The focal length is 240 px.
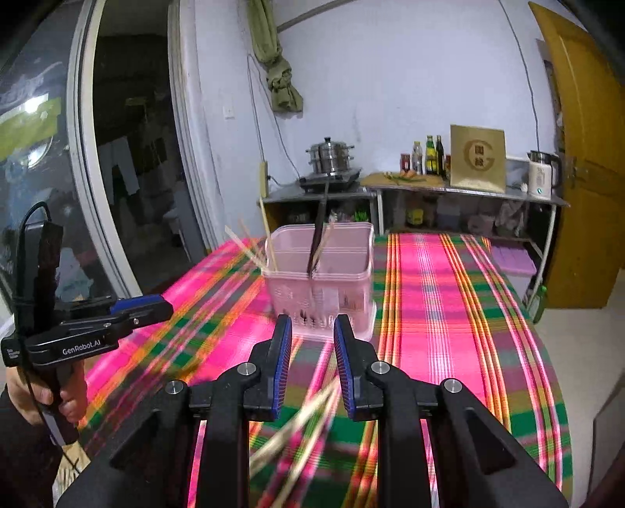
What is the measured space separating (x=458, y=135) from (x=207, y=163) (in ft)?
4.183

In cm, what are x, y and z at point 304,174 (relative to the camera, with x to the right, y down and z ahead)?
(-5.1, -67.2, 175.3)

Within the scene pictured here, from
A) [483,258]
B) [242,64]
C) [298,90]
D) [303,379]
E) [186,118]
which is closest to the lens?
[303,379]

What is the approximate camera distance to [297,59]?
1.299 meters

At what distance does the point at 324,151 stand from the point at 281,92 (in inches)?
25.28

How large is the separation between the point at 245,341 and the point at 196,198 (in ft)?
3.996

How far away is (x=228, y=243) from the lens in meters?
0.767

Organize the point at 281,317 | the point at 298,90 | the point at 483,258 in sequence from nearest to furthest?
1. the point at 281,317
2. the point at 483,258
3. the point at 298,90

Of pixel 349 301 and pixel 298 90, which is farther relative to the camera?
pixel 298 90

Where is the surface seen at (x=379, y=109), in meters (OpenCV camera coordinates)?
(0.444, -0.999, 1.300)

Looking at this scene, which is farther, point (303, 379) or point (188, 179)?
point (188, 179)

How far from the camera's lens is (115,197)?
1.930 metres

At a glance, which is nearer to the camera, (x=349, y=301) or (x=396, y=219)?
(x=349, y=301)

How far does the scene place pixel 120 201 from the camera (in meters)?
2.001

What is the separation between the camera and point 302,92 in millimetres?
1440

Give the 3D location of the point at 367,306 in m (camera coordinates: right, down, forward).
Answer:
(0.074, 0.059, 0.307)

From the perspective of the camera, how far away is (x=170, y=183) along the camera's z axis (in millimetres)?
2573

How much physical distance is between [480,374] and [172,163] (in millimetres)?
3227

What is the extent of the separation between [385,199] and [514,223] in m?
0.881

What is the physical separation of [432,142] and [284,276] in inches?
56.43

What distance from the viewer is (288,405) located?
9.80 inches

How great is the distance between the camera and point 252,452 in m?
0.194

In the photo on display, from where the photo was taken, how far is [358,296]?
29.1cm
